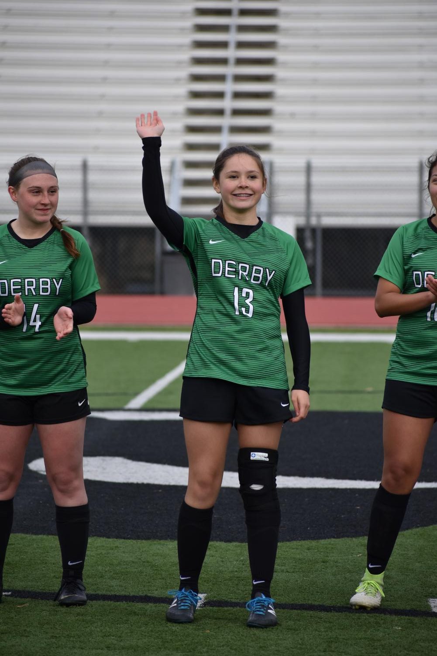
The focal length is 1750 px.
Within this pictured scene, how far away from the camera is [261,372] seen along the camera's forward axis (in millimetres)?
6129

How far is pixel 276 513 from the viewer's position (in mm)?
6168

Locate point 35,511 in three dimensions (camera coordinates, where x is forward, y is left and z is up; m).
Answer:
(9.12, 0.96, -0.96)

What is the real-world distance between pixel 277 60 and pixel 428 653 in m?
39.8

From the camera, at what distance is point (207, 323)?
244 inches

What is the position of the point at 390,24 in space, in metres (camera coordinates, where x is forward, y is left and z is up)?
(45.03, -4.43, 7.81)

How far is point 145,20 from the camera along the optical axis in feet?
152

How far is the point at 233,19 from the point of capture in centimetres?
4591

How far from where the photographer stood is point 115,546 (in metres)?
8.01

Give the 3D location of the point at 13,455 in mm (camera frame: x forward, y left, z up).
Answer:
(6477, 761, -471)

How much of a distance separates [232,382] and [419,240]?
1.00 m

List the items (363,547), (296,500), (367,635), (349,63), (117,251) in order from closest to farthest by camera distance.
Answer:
(367,635) < (363,547) < (296,500) < (117,251) < (349,63)

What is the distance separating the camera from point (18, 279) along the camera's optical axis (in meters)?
6.42

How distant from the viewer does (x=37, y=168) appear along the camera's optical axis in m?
6.58

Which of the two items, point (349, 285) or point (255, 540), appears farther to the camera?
point (349, 285)

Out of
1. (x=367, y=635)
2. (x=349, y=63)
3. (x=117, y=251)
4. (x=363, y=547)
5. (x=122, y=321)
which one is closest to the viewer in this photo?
(x=367, y=635)

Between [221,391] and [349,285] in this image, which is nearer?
[221,391]

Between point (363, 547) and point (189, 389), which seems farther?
point (363, 547)

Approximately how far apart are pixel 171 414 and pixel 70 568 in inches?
318

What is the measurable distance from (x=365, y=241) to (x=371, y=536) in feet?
89.4

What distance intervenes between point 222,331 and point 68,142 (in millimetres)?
35283

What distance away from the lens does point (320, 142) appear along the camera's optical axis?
132 ft

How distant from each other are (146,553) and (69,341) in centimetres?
160
